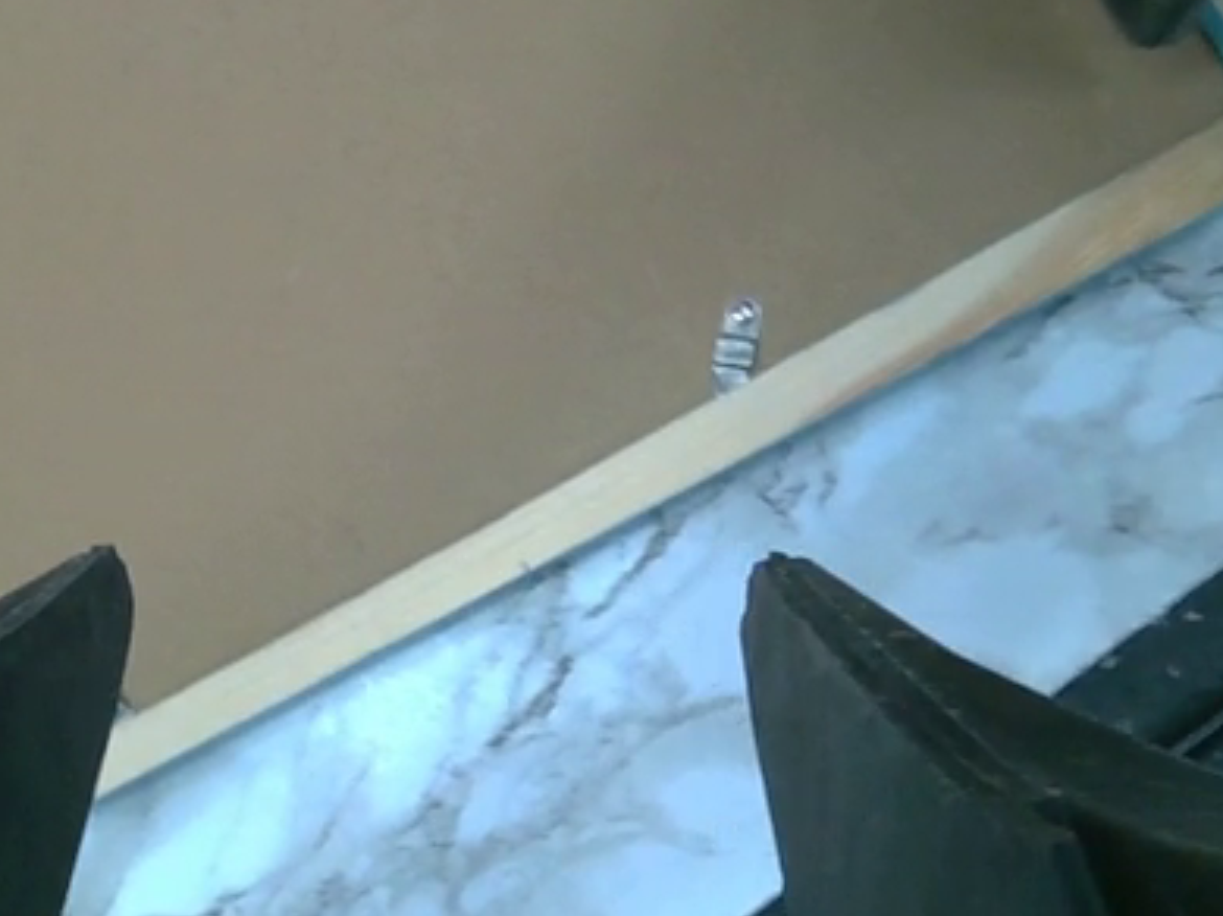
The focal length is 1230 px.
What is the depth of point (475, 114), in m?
0.312
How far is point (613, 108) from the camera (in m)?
0.301
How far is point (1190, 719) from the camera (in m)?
0.256
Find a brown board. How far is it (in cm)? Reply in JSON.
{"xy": [246, 114], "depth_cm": 33.3}
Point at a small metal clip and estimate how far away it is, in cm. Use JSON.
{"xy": [732, 356], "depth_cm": 28.6}
